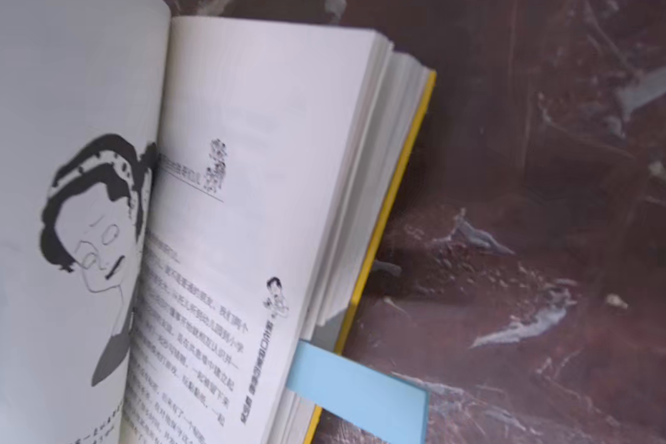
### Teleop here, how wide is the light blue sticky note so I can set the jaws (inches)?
0.8 in

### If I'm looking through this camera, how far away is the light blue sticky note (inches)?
5.5 in

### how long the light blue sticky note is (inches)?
1.9 in

